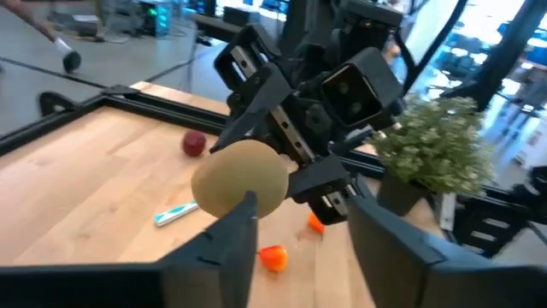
If they were matching objects, which would take up more pixels in this wrist-camera shot, the brownish-green oval fruit near (245, 168) or the dark red fruit near (194, 141)?
The brownish-green oval fruit.
When rendering a z-buffer whose values increase with distance from the camera, which has the larger value, the brownish-green oval fruit near (245, 168) or the dark red fruit near (194, 141)?
The dark red fruit.
